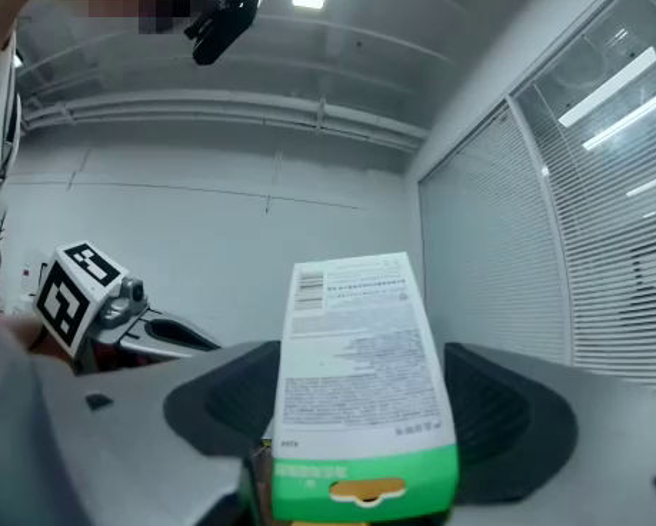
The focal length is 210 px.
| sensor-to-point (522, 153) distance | 76.0 cm |
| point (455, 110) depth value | 124.3 cm |
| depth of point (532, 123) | 66.0 cm |
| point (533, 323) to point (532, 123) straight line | 100.1 cm |
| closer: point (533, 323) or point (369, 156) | point (533, 323) |
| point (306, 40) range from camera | 151.9 cm |
